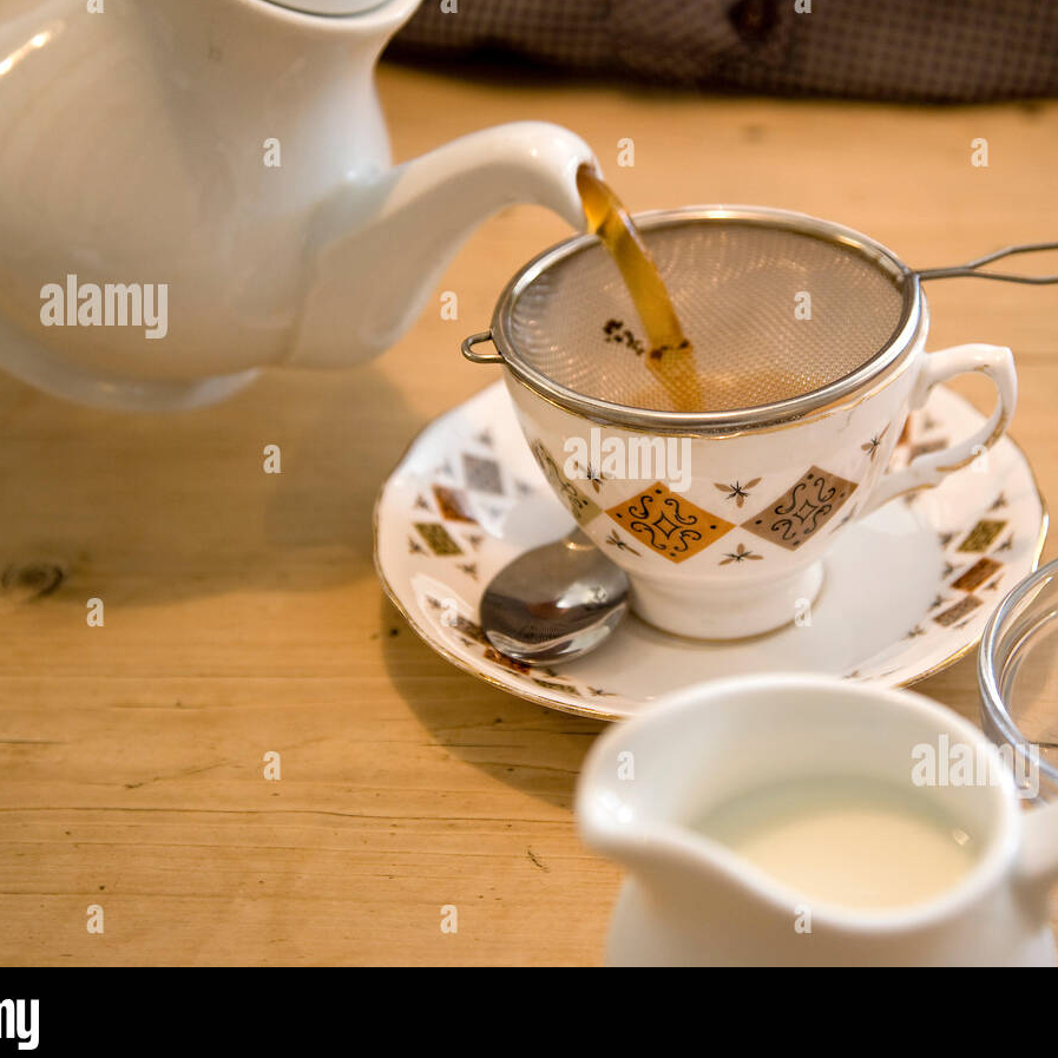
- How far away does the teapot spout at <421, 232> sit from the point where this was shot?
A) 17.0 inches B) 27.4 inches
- A)
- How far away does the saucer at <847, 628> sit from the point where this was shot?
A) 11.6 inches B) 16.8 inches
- B)
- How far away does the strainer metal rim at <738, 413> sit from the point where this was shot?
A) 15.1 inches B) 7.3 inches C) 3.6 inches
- A)
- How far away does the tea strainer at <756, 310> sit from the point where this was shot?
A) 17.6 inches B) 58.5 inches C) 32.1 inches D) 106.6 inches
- A)
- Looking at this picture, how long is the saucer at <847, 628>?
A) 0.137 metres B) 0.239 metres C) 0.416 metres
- A)
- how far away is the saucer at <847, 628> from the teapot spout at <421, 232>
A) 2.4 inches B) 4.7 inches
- B)
